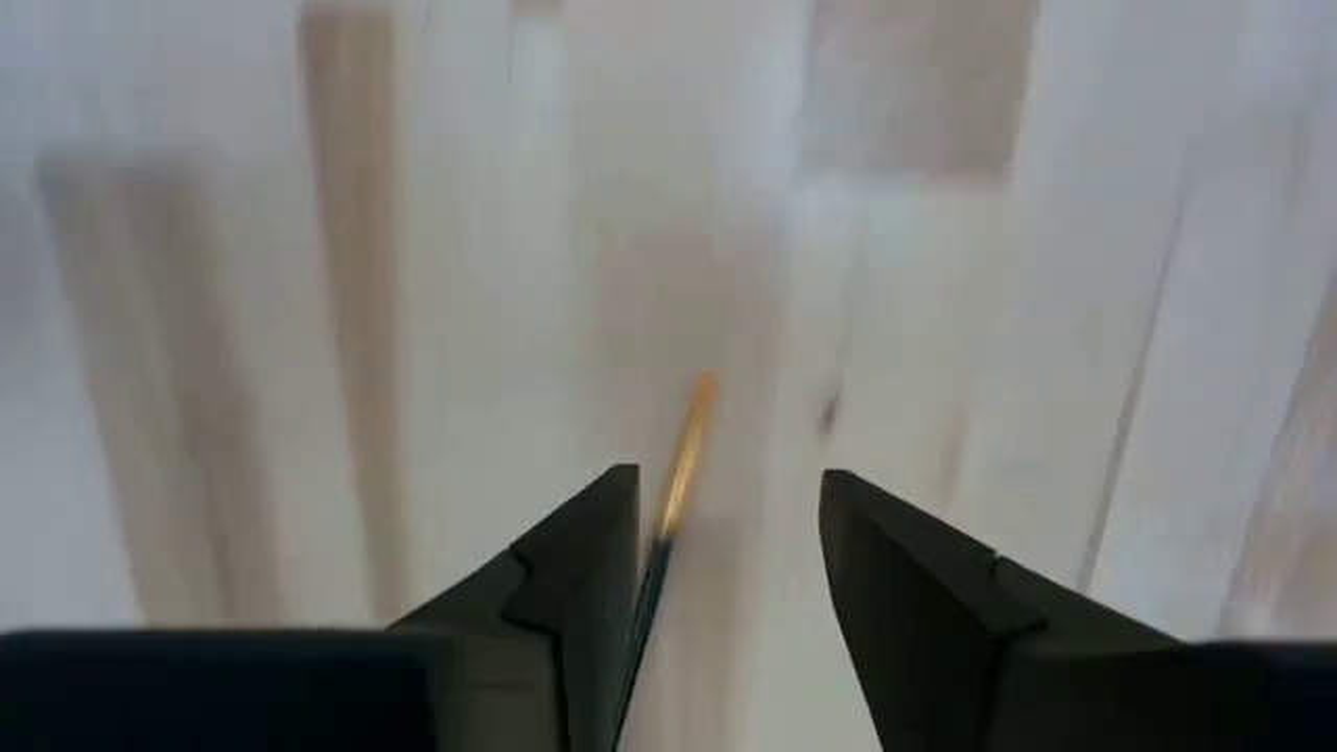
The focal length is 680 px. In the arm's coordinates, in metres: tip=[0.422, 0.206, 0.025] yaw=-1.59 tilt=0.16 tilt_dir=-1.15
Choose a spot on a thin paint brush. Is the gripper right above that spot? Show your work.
Thin paint brush: pixel (702, 400)
Where the gripper would land: (695, 419)
Offset right in the image ≈ 0.001 m
Offset up in the image ≈ 0.004 m
Image right, in the arm's axes = (cos(yaw), sin(yaw)) = (cos(-1.59), sin(-1.59)) = (-0.019, -1.000)
Image up, in the arm's axes = (-sin(yaw), cos(yaw)) = (1.000, -0.019)
Move = offset right · image right + offset up · image up = 0.001 · (-0.019, -1.000) + 0.004 · (1.000, -0.019) = (0.004, -0.001) m
Goal = tip + move = (0.422, 0.206) + (0.004, -0.001) = (0.426, 0.205) m
Distance to move = √(0.004² + (-0.001)²) = 0.004 m
Lined up (within 0.02 m)? 0.004 < 0.02, so yes
